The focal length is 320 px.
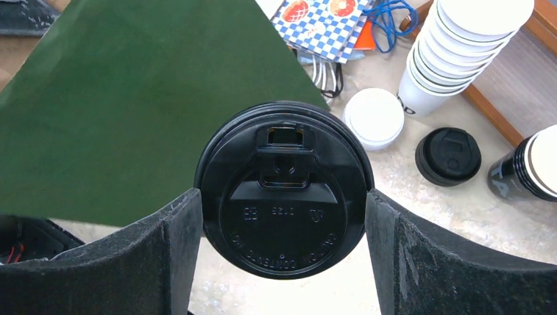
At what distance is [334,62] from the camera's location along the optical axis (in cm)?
54.9

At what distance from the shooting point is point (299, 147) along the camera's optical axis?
0.461ft

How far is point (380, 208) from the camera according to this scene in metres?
0.120

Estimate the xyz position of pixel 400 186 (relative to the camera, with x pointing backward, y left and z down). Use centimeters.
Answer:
(-48.8, -18.9, 4.6)

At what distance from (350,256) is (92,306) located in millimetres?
445

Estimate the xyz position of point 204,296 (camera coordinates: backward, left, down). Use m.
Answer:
(-0.471, 0.110, 0.206)

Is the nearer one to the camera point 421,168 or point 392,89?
point 421,168

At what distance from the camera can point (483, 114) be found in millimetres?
491

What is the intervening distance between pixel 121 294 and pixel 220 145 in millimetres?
80

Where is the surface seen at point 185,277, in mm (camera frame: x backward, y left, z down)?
(-120, 35, 45)

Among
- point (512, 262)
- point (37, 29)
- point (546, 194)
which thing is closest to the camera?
point (512, 262)

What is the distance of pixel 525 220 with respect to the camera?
45.8 centimetres

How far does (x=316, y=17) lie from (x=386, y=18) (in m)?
0.125

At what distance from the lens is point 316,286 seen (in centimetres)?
46.1

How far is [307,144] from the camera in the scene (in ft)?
0.457

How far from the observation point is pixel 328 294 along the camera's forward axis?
456 mm

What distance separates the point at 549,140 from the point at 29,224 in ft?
2.423

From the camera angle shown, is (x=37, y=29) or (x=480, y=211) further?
(x=480, y=211)

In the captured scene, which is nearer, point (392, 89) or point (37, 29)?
point (37, 29)

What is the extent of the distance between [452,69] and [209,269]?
0.425 m

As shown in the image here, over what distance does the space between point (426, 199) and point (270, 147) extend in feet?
1.363

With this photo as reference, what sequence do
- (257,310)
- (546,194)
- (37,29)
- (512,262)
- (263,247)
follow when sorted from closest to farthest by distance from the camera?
1. (512,262)
2. (263,247)
3. (37,29)
4. (546,194)
5. (257,310)

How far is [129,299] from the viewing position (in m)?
0.078
